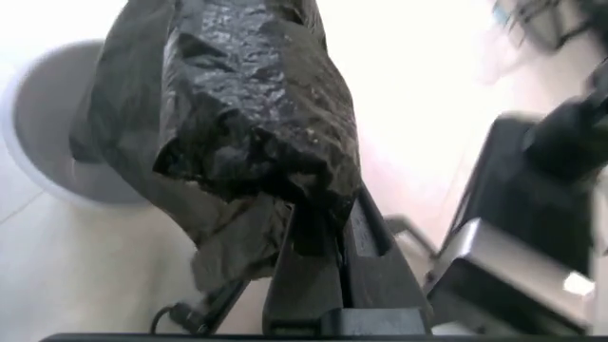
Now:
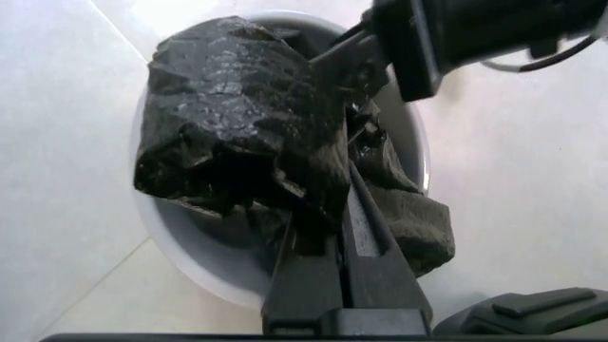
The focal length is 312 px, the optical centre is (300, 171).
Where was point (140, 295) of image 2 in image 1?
[16, 256]
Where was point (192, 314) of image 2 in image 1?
[70, 268]
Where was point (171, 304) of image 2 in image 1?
[49, 261]
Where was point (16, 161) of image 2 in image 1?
out of view
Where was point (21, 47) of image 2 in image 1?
out of view
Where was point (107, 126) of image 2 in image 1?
out of view
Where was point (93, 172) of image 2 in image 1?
out of view
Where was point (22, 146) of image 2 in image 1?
out of view
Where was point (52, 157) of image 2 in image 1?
out of view
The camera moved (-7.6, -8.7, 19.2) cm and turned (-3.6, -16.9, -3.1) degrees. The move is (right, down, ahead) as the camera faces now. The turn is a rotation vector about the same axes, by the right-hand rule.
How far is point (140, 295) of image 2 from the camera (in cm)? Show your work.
Same point in image 1: (16, 256)
Lens distortion: small
With the camera's turn undone = (16, 256) rotated by (3.6, 16.9, 3.1) degrees = (151, 212)
Shift in y = 212 − 295 = -83 px
Pixels from centre = 212 − 171 = 41 px
Depth = (focal length × move down − pixels from centre × move ahead) / shift = (312 × (-8.7) − 41 × 19.2) / (-83) = (-2714.4 − 787.2) / (-83) = -3501.6 / (-83) = 42.2 cm
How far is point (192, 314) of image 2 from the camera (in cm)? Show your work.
Same point in image 1: (70, 268)
Lens distortion: small
With the camera's turn undone = (70, 268) rotated by (3.6, 16.9, 3.1) degrees = (188, 226)
Shift in y = 226 − 314 = -88 px
Pixels from centre = 226 − 171 = 55 px
Depth = (focal length × move down − pixels from centre × move ahead) / shift = (312 × (-8.7) − 55 × 19.2) / (-88) = (-2714.4 − 1056) / (-88) = -3770.4 / (-88) = 42.8 cm
